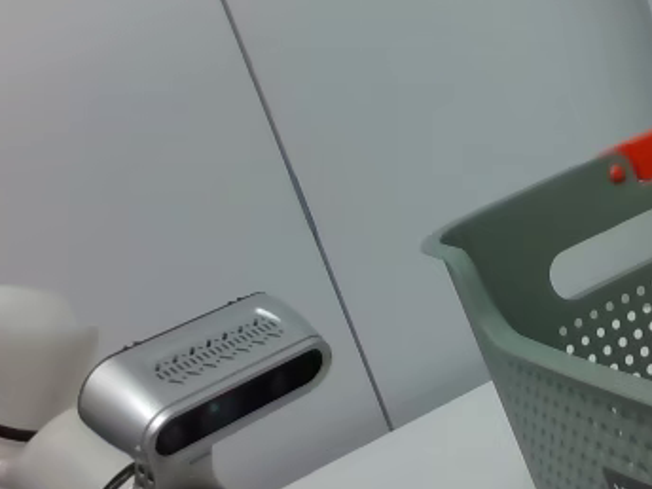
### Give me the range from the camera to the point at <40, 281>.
874mm

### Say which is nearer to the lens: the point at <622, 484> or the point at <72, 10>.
The point at <622, 484>

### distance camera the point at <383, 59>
916mm

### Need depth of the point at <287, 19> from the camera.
895mm

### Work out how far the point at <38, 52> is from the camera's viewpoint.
857mm

